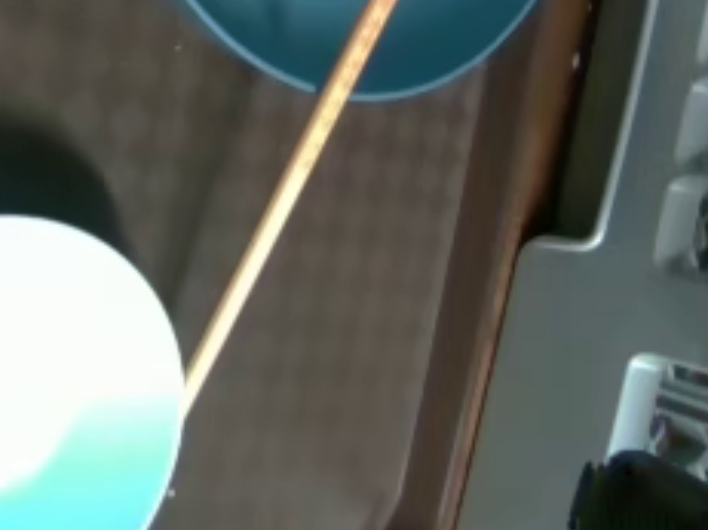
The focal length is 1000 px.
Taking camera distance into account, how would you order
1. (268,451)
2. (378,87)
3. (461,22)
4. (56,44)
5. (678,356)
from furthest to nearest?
1. (678,356)
2. (268,451)
3. (461,22)
4. (378,87)
5. (56,44)

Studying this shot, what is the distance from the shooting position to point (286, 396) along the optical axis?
0.380 m

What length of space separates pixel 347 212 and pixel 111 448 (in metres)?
0.135

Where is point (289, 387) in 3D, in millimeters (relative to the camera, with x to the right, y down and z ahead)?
(-25, 45, 380)

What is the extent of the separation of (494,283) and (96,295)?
21.9 cm

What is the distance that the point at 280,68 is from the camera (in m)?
0.292

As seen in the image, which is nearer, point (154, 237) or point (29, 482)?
point (29, 482)

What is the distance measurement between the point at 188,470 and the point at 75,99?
0.457 ft

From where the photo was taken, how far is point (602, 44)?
453 mm

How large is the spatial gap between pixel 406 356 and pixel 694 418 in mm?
105

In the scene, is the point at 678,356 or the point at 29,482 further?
the point at 678,356

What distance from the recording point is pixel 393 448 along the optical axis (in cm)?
42.7

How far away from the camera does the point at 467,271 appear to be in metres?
0.434

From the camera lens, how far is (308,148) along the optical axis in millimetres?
294

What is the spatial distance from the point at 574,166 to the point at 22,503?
278 mm

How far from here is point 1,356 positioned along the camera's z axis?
0.934ft

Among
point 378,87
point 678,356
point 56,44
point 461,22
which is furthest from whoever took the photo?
point 678,356

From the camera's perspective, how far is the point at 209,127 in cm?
32.9

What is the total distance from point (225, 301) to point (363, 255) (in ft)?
0.321

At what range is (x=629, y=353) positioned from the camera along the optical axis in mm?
427

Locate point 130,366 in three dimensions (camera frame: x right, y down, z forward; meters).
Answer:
(-0.064, 0.029, 0.283)

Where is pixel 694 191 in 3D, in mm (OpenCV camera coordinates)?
(126, -30, 421)
